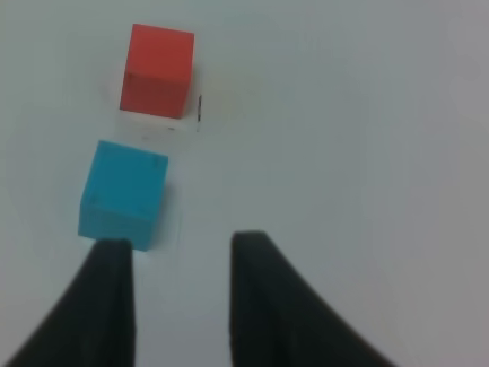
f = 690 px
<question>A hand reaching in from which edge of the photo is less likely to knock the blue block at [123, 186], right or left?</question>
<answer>right</answer>
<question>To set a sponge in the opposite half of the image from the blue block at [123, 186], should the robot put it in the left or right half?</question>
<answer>right</answer>
